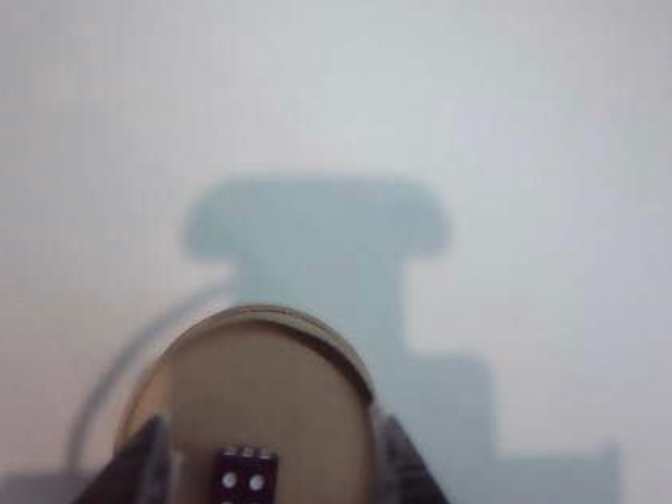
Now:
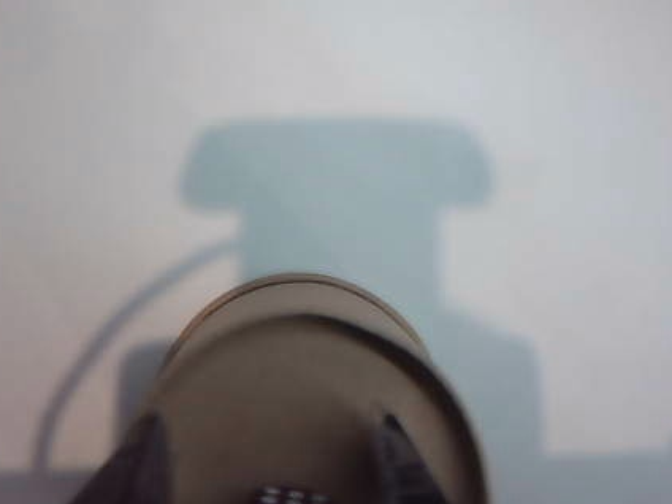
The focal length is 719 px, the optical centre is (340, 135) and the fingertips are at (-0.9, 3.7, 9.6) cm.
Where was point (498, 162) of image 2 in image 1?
[452, 214]
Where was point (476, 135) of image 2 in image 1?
[434, 191]
